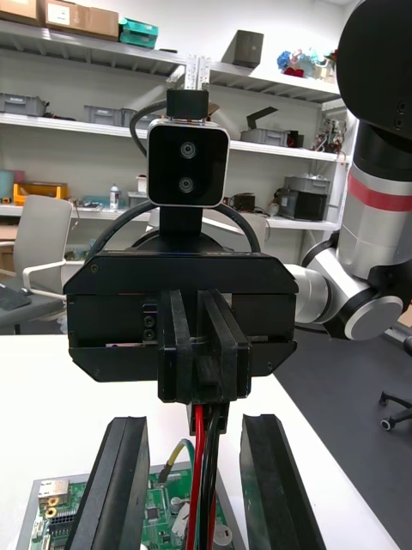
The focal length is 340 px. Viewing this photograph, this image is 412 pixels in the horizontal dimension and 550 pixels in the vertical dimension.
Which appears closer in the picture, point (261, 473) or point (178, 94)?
point (261, 473)

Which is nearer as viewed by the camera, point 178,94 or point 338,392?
point 178,94

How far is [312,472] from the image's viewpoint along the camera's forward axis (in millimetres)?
566

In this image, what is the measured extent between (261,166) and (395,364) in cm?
208.3

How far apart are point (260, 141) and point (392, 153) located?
2.75 m

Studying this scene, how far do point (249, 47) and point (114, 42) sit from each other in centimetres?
93.1

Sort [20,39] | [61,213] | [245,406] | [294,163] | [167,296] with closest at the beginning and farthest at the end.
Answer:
[167,296], [245,406], [61,213], [20,39], [294,163]

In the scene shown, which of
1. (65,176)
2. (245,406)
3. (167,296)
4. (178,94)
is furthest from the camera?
(65,176)

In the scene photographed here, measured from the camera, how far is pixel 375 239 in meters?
0.33

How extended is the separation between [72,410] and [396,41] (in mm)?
710

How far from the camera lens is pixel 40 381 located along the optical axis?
72.2 centimetres

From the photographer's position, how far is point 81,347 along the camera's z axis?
163 millimetres

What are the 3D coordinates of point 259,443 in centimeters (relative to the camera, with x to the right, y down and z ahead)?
(1.5, 4.6, 9.0)

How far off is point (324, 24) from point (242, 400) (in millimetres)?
3364

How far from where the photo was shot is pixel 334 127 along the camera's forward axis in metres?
3.00

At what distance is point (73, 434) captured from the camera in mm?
590

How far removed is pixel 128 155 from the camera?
2.88 metres

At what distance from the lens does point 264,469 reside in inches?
3.26

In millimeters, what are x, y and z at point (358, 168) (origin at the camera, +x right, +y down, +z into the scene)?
(144, -97, 311)

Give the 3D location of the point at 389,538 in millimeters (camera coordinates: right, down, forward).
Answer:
(261, 372, 468)

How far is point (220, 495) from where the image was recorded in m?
0.34

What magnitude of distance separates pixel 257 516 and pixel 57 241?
6.139 feet

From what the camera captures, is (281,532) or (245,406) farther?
(245,406)
